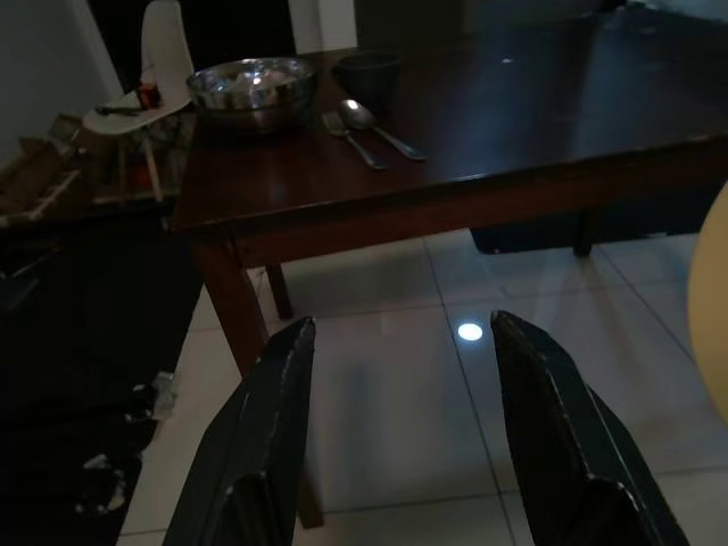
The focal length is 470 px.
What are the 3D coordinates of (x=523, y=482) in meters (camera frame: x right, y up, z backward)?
(0.029, -0.038, -0.085)

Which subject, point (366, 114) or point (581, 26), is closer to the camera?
point (366, 114)

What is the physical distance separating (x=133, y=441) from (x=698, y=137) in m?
1.053

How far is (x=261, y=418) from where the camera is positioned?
7.3 cm

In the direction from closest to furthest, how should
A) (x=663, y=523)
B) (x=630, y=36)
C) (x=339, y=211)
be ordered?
1. (x=663, y=523)
2. (x=339, y=211)
3. (x=630, y=36)

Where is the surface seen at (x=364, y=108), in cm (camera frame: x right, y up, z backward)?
(-0.2, 20.9, -58.6)

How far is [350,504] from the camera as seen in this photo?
2.789ft

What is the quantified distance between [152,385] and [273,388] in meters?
1.040

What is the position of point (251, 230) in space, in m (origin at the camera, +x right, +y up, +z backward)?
(-0.111, 0.043, -0.454)

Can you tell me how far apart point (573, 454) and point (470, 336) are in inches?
44.16

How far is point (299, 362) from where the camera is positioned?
0.286 ft

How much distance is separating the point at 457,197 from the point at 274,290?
0.854 m

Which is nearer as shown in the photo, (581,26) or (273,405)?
(273,405)

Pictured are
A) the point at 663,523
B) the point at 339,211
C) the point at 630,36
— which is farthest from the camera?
the point at 630,36

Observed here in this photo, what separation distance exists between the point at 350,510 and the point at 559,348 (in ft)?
2.834

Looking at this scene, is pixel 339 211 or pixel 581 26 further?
pixel 581 26

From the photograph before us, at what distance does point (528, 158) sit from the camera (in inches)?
18.86

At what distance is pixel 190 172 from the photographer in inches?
20.83

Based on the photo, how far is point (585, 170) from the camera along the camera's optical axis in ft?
1.539

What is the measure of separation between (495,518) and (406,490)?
16.2 centimetres

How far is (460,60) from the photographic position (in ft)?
2.654

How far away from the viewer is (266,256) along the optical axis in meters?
0.475

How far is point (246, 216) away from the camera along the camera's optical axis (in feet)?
1.461
